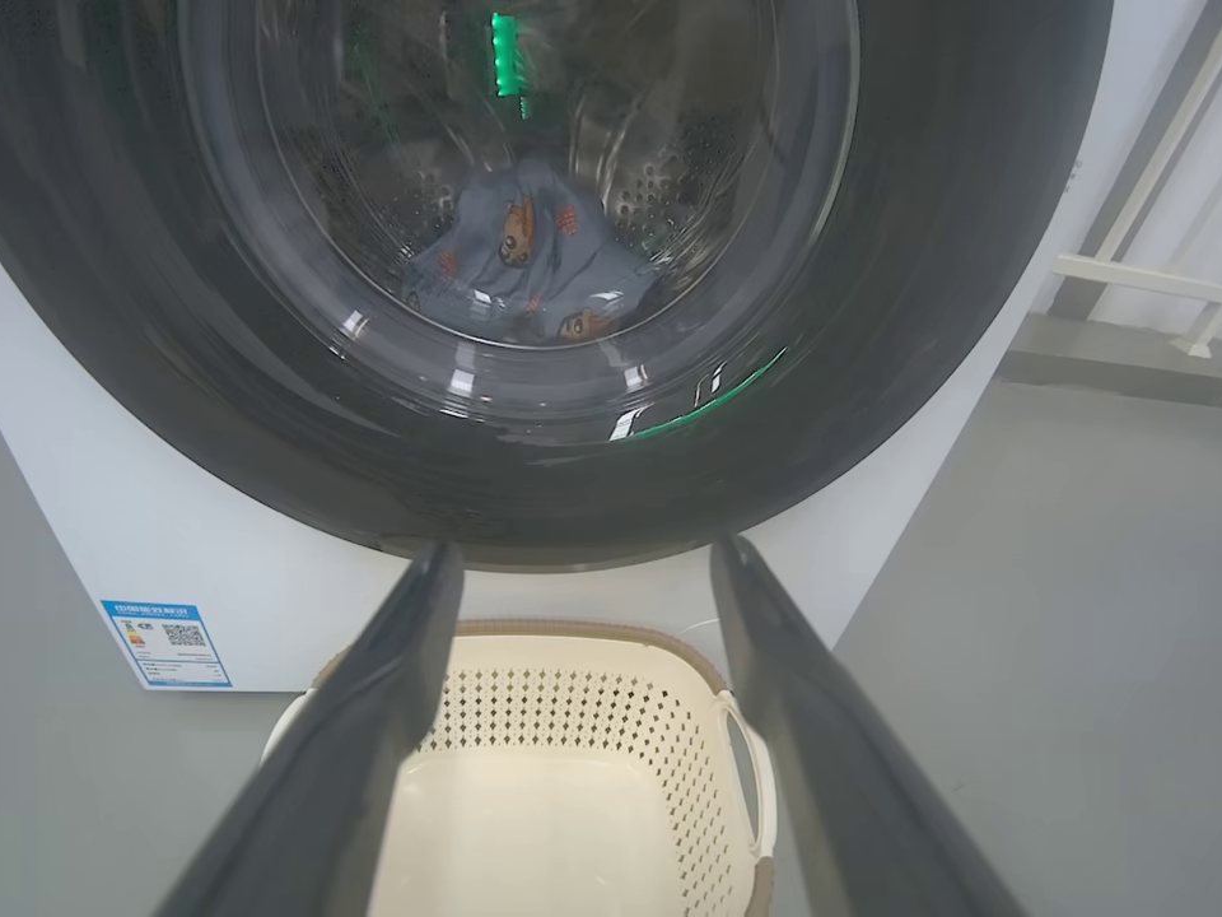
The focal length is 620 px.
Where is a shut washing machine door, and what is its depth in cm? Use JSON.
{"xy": [110, 320], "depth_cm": 27.4}
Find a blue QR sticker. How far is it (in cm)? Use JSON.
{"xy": [167, 645], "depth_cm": 44.9}
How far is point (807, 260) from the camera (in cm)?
31.8
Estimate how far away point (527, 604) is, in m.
0.454
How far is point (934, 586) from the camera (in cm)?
72.8
